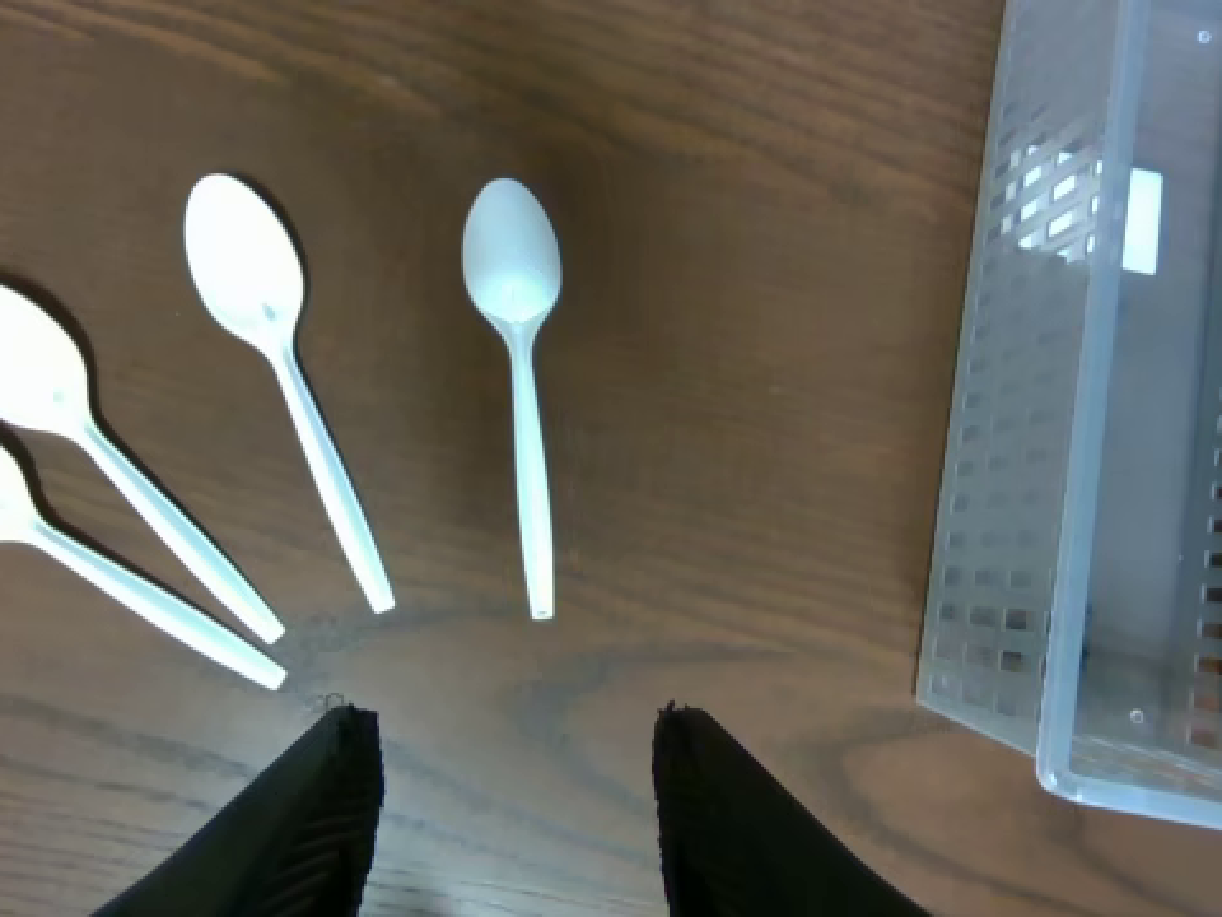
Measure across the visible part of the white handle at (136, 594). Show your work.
Actual span ~ 10.2 cm
Edges: (34, 533), (281, 681)
Apparent span = sqrt((281 - 34)**2 + (681 - 533)**2) = 288 px
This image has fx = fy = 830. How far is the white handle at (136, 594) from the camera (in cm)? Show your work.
Depth = focal length * actual span / apparent span = 830 * 10.2 / 288 = 29.4 cm
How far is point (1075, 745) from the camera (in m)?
0.303
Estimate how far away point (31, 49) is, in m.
0.313
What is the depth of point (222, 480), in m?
0.302
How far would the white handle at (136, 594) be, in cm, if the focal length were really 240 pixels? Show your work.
Depth = focal length * actual span / apparent span = 240 * 10.2 / 288 = 8.5 cm
